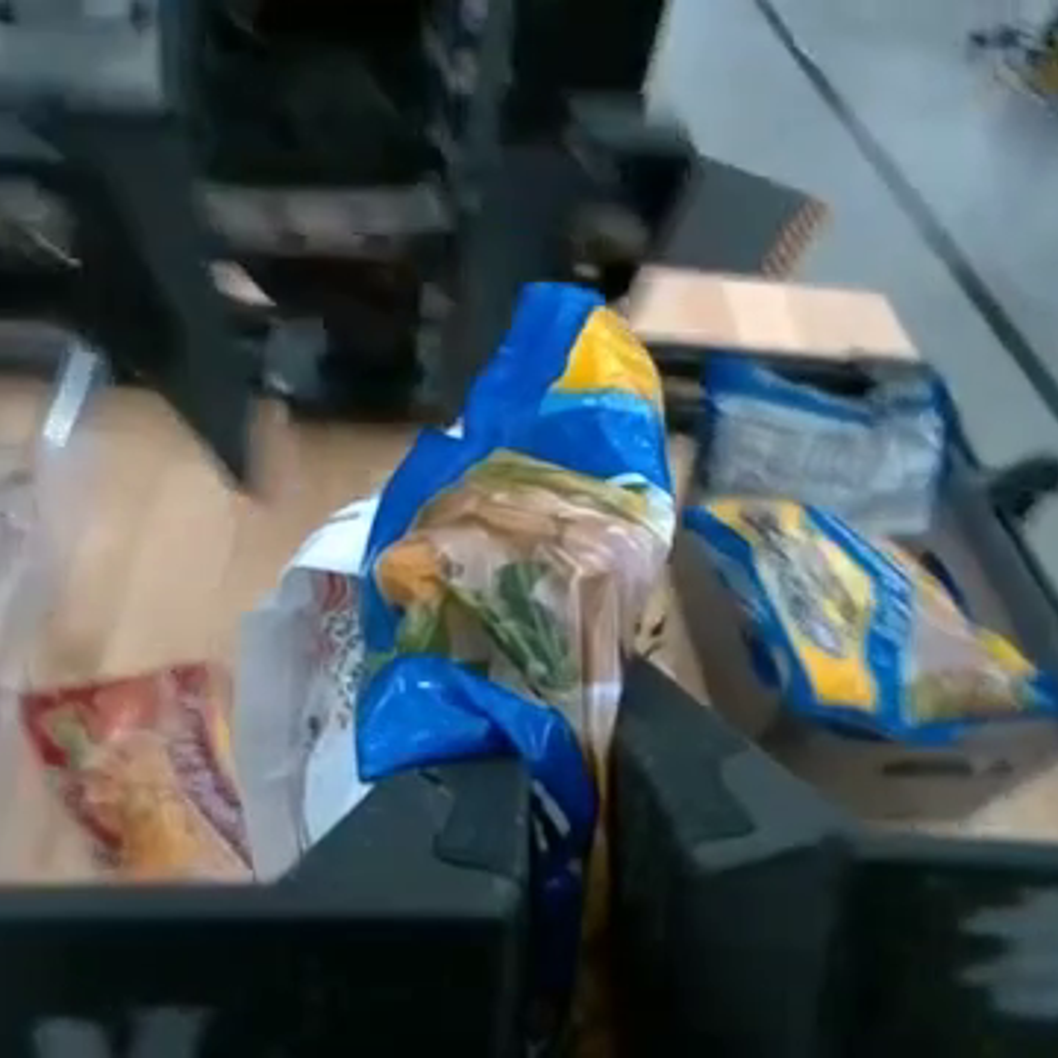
After a left-right flip of the image, is the red packet @ (130, 736) to the left or right of the blue-and-yellow noodle packet @ (883, 665)?
Right.

Suppose the image were accidentally flipped horizontally. Would the red packet @ (130, 736) then show up to the left or right of the blue-and-yellow noodle packet @ (883, 665)?
Right.

